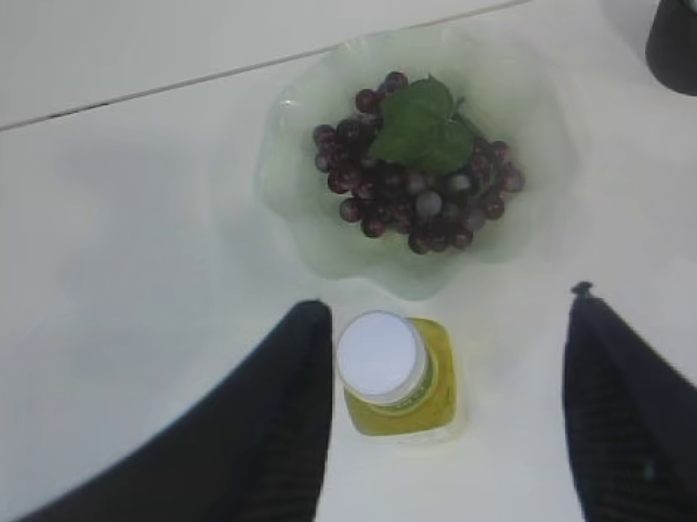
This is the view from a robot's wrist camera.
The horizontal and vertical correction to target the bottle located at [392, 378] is 22 millimeters to the left and 137 millimeters down.
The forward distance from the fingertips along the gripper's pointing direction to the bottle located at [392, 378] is 170 millimeters.
